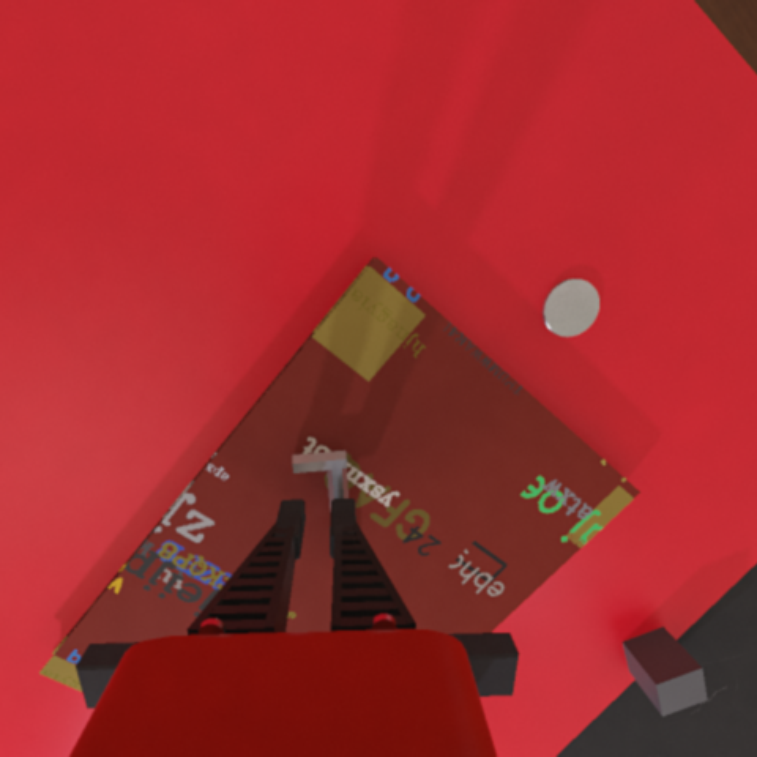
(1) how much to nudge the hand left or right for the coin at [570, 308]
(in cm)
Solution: right 8.9 centimetres
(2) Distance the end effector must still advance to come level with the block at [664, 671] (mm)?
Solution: around 9 millimetres
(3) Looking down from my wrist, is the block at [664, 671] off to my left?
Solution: nope
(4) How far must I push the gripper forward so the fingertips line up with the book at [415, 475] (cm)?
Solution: around 1.0 centimetres
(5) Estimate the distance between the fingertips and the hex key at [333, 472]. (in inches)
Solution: around 0.6 inches
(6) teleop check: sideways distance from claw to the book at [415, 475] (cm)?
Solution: right 3.5 centimetres
